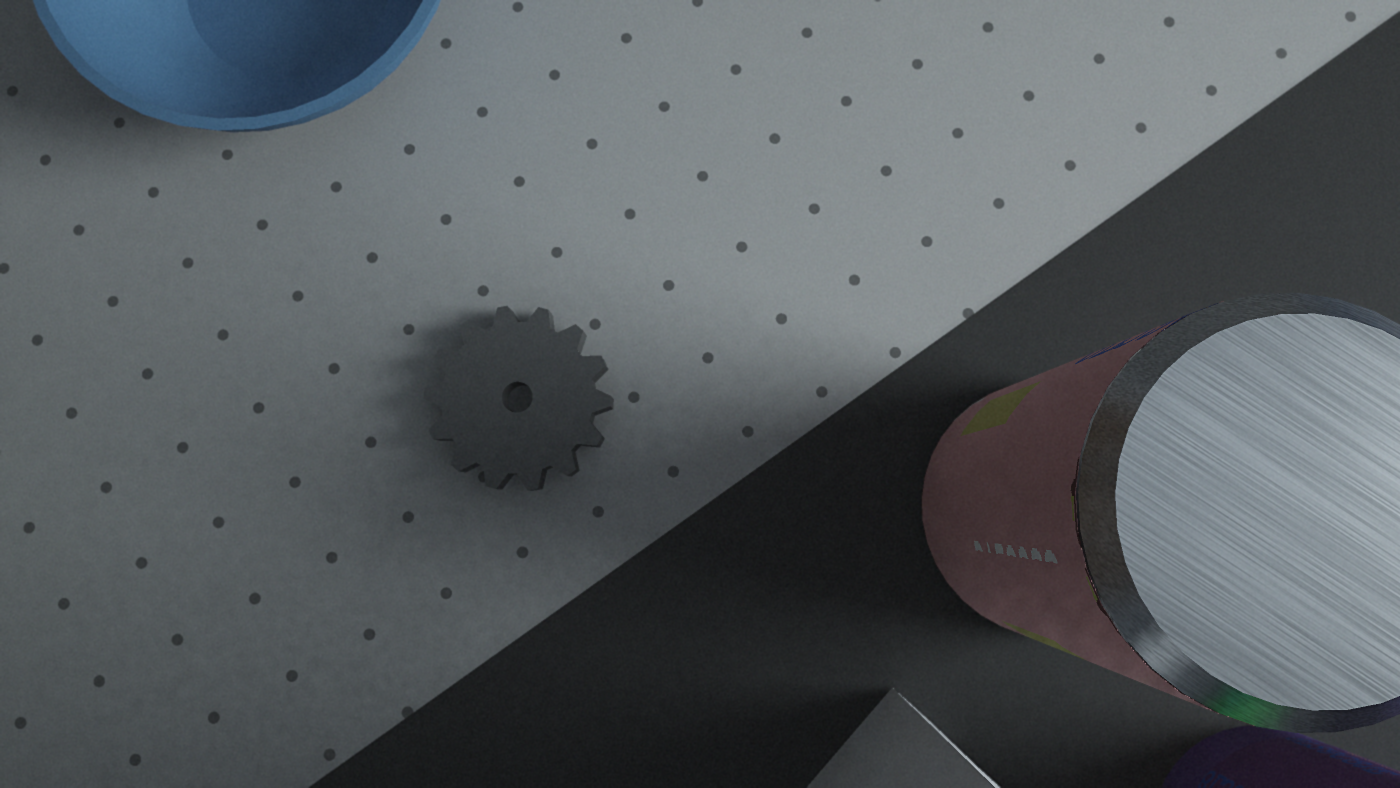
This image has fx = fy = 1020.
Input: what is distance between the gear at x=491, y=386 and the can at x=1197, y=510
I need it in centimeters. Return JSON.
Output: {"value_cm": 17.4}
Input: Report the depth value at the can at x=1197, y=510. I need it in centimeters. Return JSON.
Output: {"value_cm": 15.0}
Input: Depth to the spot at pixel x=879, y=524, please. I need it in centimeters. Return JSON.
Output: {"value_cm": 27.1}
